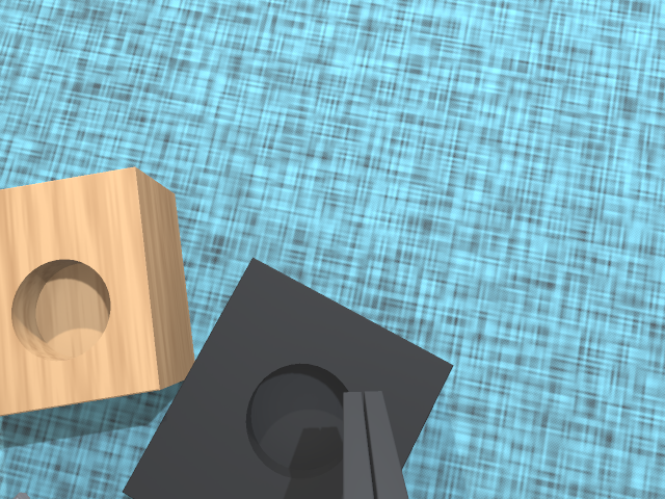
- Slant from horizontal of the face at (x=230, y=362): 0 degrees
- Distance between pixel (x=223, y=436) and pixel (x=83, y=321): 74 millimetres
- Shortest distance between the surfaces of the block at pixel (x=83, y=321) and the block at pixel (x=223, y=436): 5 millimetres
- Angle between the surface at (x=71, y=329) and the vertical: 90 degrees
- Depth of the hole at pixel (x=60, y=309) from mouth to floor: 14 millimetres
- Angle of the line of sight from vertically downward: 8 degrees
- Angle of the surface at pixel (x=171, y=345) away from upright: 0 degrees
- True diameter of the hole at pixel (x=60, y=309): 38 millimetres
